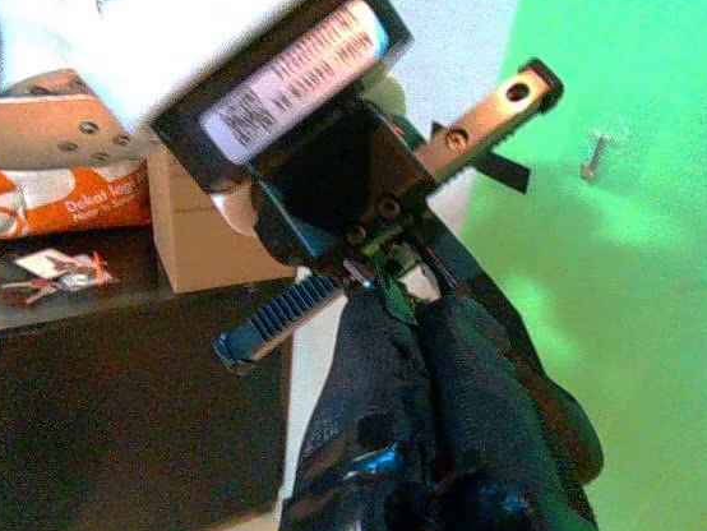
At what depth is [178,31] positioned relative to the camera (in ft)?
0.265

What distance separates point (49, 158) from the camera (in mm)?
188

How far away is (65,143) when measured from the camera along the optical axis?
0.600 ft

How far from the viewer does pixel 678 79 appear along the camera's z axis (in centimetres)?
24.5

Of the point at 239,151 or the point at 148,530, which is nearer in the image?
the point at 239,151

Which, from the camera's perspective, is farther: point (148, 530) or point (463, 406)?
point (148, 530)

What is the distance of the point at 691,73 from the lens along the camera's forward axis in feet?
0.788

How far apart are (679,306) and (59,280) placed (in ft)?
2.315

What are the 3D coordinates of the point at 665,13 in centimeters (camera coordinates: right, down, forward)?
(15.3, -12.4, 24.7)

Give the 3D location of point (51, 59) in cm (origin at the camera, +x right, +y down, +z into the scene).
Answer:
(-9.2, -6.3, 16.2)

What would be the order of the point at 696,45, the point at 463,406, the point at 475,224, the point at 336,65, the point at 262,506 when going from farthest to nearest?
1. the point at 262,506
2. the point at 475,224
3. the point at 696,45
4. the point at 336,65
5. the point at 463,406

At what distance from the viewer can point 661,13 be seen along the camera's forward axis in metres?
0.249

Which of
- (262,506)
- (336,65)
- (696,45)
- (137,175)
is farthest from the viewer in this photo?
(262,506)

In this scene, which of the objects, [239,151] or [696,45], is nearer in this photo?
[239,151]

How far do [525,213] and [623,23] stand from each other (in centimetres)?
12.3

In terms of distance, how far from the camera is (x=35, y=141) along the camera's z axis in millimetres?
178

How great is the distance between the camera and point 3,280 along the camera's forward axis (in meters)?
0.691

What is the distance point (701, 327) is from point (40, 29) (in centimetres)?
30.1

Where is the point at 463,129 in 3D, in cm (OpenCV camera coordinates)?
(2.6, -3.2, 11.9)

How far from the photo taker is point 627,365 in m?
0.287

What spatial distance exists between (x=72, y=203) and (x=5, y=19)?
0.661 metres

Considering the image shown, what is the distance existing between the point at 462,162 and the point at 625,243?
20.1cm

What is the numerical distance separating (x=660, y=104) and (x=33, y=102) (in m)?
0.271
